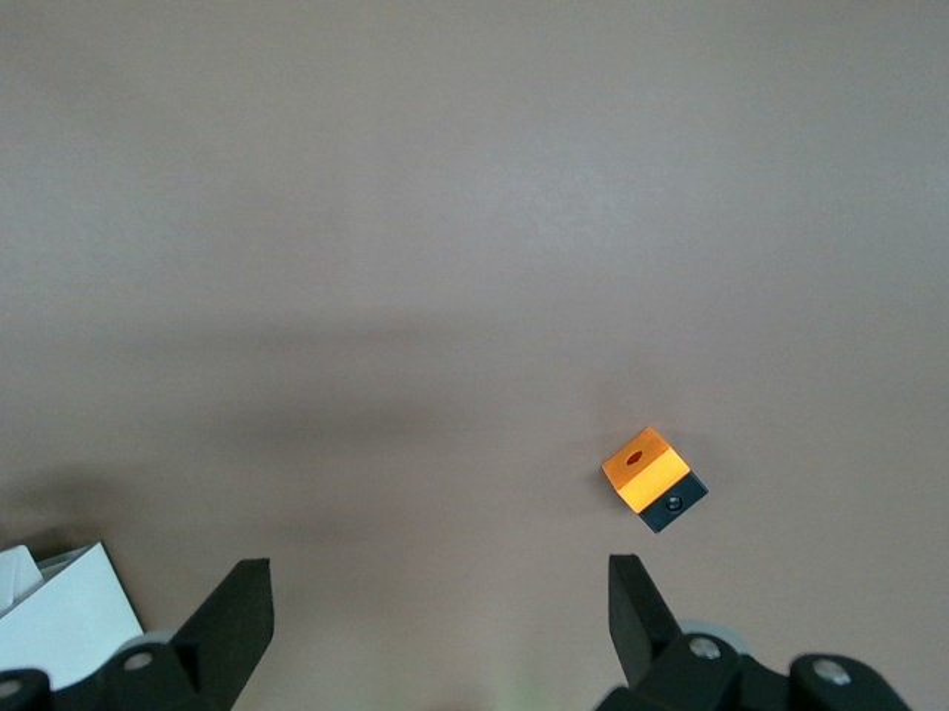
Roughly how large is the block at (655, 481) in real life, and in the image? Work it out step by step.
Physical size ~ 9.4 cm
Edge pixels: (624, 446), (682, 513)
Apparent size = sqrt((682 - 624)**2 + (513 - 446)**2) = 89 px
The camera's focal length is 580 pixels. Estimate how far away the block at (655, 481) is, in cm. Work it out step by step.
Distance = focal length * physical size / apparent size = 580 * 9.4 / 89 = 61.3 cm
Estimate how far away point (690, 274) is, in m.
0.621
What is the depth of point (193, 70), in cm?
57.6
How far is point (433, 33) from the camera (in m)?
0.573
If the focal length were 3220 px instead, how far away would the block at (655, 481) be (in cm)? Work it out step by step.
Distance = focal length * physical size / apparent size = 3220 * 9.4 / 89 = 340.1 cm
